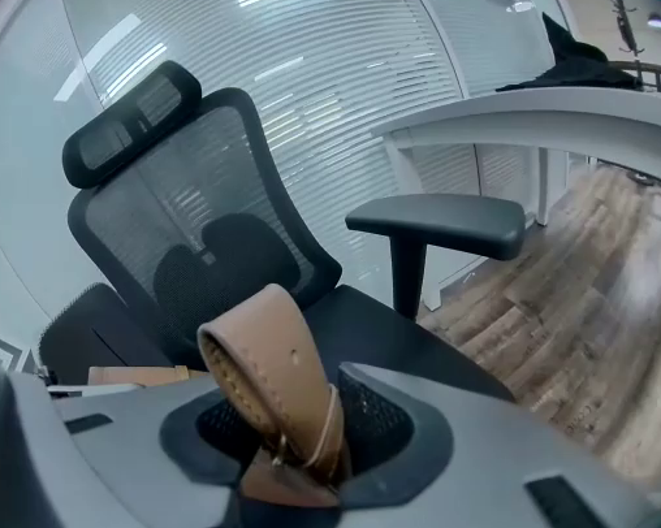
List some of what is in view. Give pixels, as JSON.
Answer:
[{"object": "tan strap", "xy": [267, 369]}]

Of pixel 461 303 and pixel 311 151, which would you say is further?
pixel 461 303

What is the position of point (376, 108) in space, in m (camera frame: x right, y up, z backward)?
(0.150, 0.465, -0.501)

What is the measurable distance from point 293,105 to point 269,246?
399mm

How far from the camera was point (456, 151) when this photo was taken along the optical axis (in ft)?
2.027

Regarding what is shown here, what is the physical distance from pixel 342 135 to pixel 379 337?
1.755 ft

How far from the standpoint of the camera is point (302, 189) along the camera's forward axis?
0.550 meters

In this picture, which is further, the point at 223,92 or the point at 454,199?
the point at 223,92

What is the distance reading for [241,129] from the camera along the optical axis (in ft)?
1.201

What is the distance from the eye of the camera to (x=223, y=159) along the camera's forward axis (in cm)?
37.0

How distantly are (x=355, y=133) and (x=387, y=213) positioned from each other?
1.311 ft

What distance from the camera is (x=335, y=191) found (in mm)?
579

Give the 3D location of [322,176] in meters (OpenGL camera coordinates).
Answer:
(-0.021, 0.258, -0.550)

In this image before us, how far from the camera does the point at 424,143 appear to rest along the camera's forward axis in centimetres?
38.2

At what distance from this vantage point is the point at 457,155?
2.053ft

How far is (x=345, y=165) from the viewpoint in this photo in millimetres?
555

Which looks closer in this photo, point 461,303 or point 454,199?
point 454,199

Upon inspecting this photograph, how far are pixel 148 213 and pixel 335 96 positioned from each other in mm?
579
